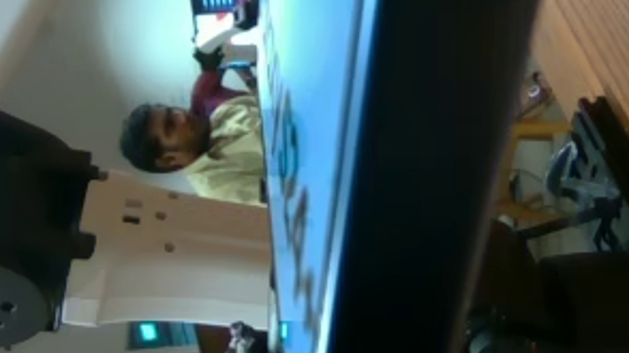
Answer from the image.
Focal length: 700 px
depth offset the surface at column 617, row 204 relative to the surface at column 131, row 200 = 118 millimetres
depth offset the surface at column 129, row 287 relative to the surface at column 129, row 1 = -3335 millimetres
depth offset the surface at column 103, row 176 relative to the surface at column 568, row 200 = -171 millimetres
